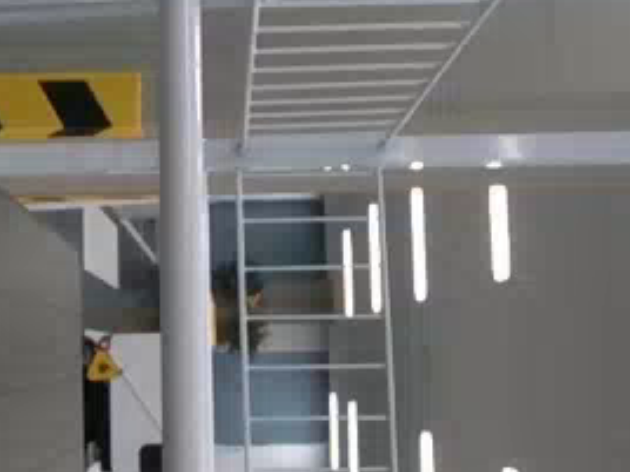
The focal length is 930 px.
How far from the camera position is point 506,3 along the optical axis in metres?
1.595

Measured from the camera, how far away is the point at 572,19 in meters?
1.599

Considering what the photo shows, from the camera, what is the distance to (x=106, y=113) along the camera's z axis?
1.548 metres

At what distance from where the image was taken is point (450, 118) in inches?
65.36

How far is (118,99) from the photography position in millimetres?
1545

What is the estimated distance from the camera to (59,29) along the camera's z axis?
1.540 m
